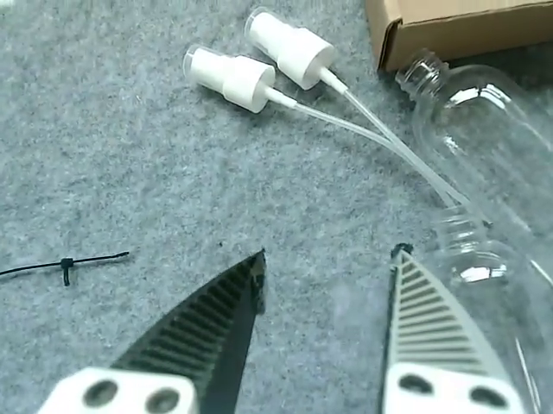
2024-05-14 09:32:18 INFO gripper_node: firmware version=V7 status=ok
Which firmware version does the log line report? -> The log line reports firmware version V7.
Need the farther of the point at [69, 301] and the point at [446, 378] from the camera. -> The point at [69, 301].
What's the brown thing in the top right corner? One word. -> Box
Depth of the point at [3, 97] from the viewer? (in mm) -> Approx. 222 mm.
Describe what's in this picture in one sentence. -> A gripper with two ribbed fingers is over a grey felt surface with two white spray pumps, two clear plastic bottles, a thin black tie and part of a cardboard box.
